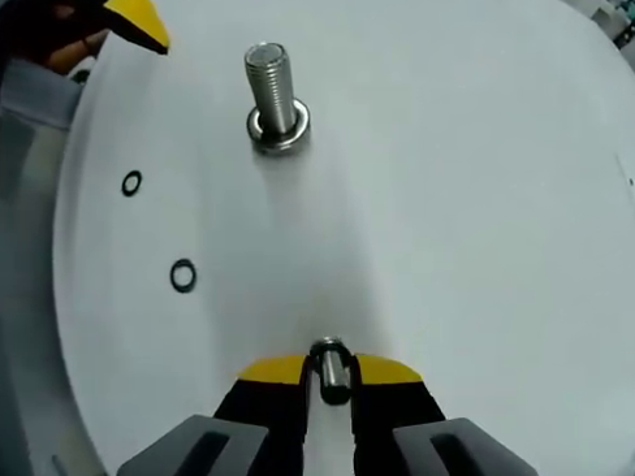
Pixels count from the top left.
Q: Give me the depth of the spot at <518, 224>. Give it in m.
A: Its depth is about 0.145 m.
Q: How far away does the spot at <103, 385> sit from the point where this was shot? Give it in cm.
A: Somewhere near 12.6 cm.
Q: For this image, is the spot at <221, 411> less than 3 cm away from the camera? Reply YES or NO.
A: NO
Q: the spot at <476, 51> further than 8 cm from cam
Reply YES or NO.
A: YES
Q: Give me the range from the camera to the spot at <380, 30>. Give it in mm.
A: That's 182 mm.
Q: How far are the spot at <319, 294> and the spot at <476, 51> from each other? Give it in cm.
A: Best guess: 25.3 cm.
